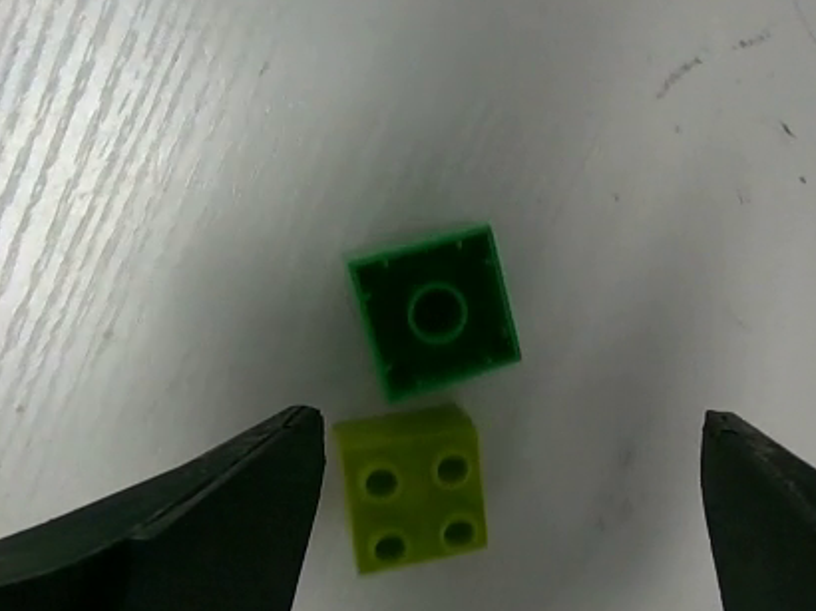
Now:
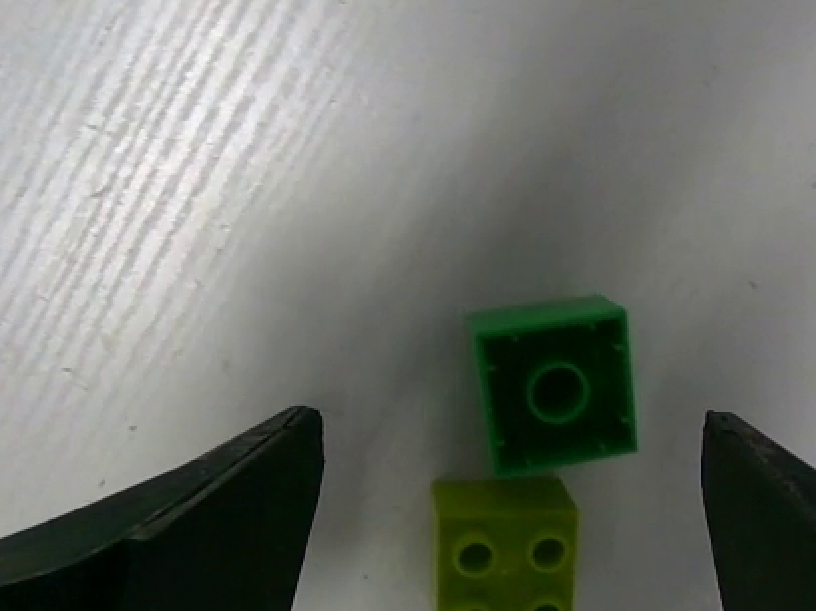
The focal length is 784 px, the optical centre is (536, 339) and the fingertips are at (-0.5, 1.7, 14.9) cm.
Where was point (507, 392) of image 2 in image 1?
[387, 318]
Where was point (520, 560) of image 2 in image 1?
[426, 480]
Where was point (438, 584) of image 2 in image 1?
[351, 514]
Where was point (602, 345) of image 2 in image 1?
[472, 262]
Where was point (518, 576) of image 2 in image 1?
[426, 496]
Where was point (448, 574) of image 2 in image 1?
[359, 503]
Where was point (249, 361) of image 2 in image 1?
[130, 327]
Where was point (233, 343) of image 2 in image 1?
[111, 312]
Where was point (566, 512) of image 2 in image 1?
[463, 428]
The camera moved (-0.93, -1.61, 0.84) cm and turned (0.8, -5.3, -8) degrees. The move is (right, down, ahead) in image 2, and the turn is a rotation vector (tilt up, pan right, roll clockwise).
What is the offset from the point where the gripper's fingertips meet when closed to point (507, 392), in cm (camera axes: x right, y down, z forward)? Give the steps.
In image 1: (387, 318)
Lens distortion: small
With the camera's turn undone = (387, 318) rotated by (-0.8, 5.3, 8) degrees = (464, 314)
Shift in y = 314 - 392 = -78 px
Pixels from centre = 314 - 339 = -25 px
Depth = (focal length × move down - pixels from centre × move ahead) / shift = (784 × (-1.61) - (-25) × 0.84) / (-78) = (-1262.24 - (-21)) / (-78) = -1241.24 / (-78) = 15.9 cm
Right of the camera = (x - centre x) × depth / focal length = (507 - 536) × 15.9 / 784 = -0.6 cm
Down from the camera = (y - centre y) × depth / focal length = (392 - 339) × 15.9 / 784 = 1.1 cm
Offset = (right, down, depth) - fingertips = (-0.6, 1.1, 15.9) - (-0.5, 1.7, 14.9) = (-0.1, -0.6, 1.0) cm
Would the fingertips close on that exact spot? maybe
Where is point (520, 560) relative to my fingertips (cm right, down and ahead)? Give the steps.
In image 1: (426, 480)
Lens distortion: small
With the camera's turn undone = (426, 480) rotated by (-0.8, 5.3, 8) degrees = (480, 478)
Shift in y = 478 - 560 = -82 px
Pixels from centre = 478 - 339 = 139 px
Depth = (focal length × move down - pixels from centre × move ahead) / shift = (784 × (-1.61) - 139 × 0.84) / (-82) = (-1262.24 - 116.76) / (-82) = -1379 / (-82) = 16.8 cm
Right of the camera = (x - centre x) × depth / focal length = (520 - 536) × 16.8 / 784 = -0.3 cm
Down from the camera = (y - centre y) × depth / focal length = (560 - 339) × 16.8 / 784 = 4.7 cm
Offset = (right, down, depth) - fingertips = (-0.3, 4.7, 16.8) - (-0.5, 1.7, 14.9) = (0.2, 3.0, 1.9) cm
Would the fingertips close on that exact spot? no
